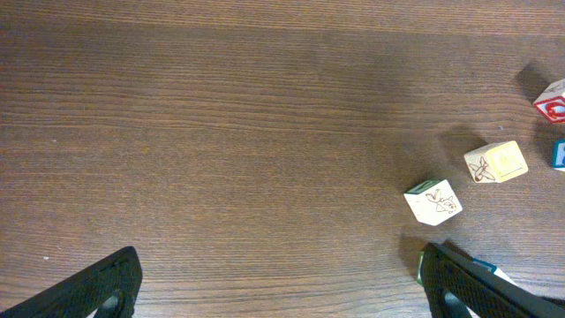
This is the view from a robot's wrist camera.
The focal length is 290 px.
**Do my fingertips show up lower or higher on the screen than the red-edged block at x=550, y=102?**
Lower.

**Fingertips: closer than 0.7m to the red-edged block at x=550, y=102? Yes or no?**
Yes.

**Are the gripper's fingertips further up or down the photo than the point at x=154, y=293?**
Up.

